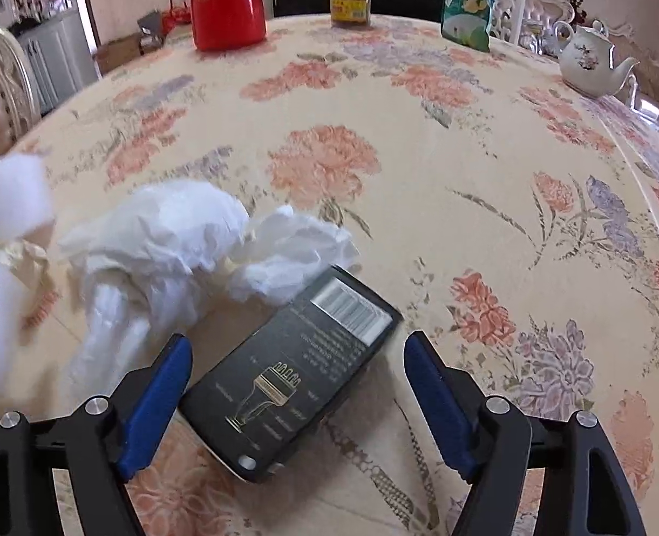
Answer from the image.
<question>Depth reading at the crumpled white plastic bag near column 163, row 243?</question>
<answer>4.5 in.</answer>
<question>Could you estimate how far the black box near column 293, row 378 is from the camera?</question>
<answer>4.3 in.</answer>
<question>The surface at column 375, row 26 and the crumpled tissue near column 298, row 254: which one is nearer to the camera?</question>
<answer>The crumpled tissue near column 298, row 254.</answer>
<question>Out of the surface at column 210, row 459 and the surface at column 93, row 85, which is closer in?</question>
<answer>The surface at column 210, row 459.</answer>
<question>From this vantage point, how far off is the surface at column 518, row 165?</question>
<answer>10.5 in.</answer>
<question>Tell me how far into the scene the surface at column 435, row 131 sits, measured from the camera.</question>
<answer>11.6 in.</answer>
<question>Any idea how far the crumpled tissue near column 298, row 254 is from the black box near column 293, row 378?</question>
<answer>2.3 in.</answer>
